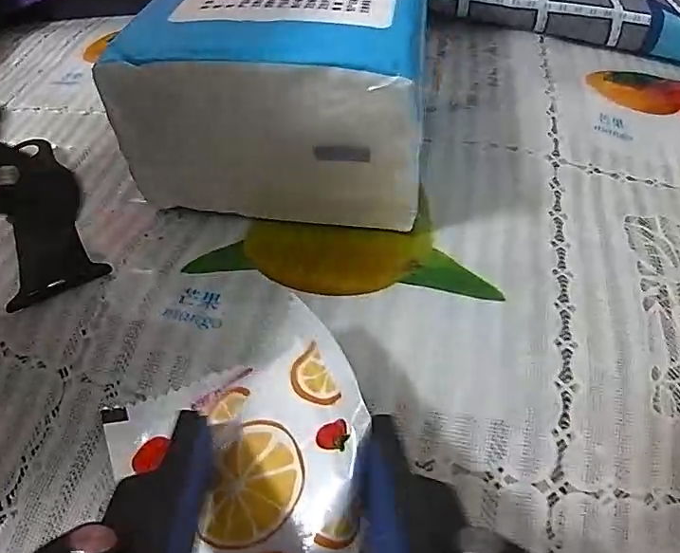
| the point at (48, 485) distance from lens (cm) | 12.0 |
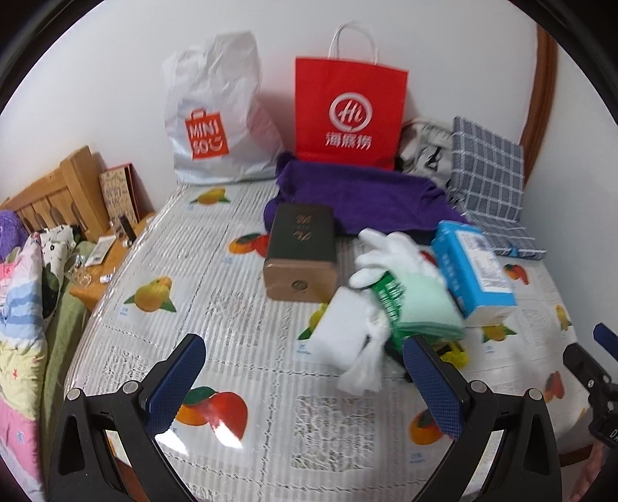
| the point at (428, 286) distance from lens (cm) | 21.6 |
